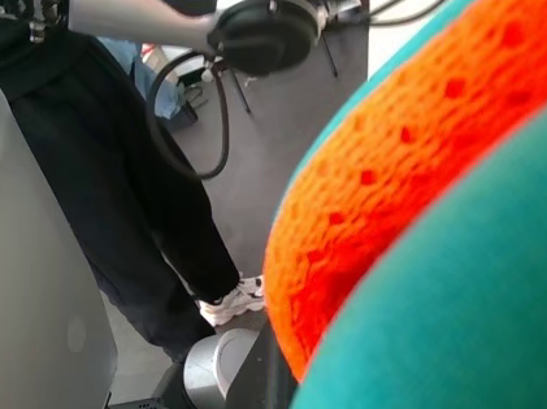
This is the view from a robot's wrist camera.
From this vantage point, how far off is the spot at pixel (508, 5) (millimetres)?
51 mm
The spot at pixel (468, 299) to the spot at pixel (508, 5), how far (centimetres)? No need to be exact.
3 cm
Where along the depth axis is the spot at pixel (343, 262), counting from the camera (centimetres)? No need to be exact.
6 cm
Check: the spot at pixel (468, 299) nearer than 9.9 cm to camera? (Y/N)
Y
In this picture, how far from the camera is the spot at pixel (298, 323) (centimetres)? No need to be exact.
6 cm
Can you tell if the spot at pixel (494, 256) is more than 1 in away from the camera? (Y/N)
Y
